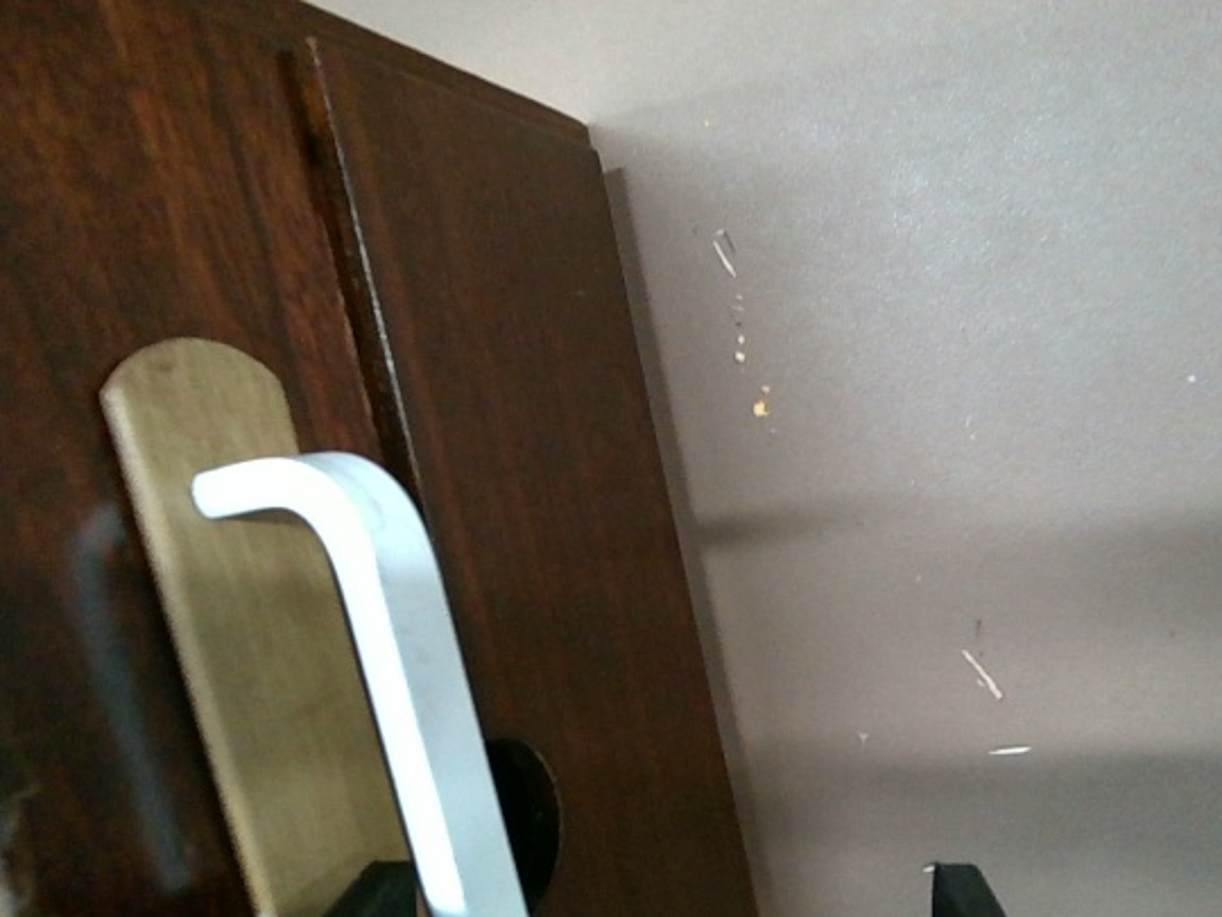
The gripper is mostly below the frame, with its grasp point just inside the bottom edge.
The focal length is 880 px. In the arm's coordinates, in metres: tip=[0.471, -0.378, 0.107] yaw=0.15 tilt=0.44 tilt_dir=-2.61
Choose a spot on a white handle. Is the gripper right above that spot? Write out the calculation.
White handle: pixel (365, 519)
Where the gripper would land: (849, 671)
Error right in the image ≈ -0.026 m
Error up in the image ≈ 0.077 m
Image right, in the arm's axes = (cos(yaw), sin(yaw)) = (cos(0.15), sin(0.15)) = (0.989, 0.149)
Image up, in the arm's axes = (-sin(yaw), cos(yaw)) = (-0.149, 0.989)
Move = error right × image right + error up × image up = -0.026 × (0.989, 0.149) + 0.077 × (-0.149, 0.989) = (-0.037, 0.072) m
Goal = tip + move = (0.471, -0.378) + (-0.037, 0.072) = (0.434, -0.306) m
Distance to move = √((-0.037)² + 0.072²) = 0.081 m
Lined up (within 0.02 m)? 0.081 ≥ 0.02, so no
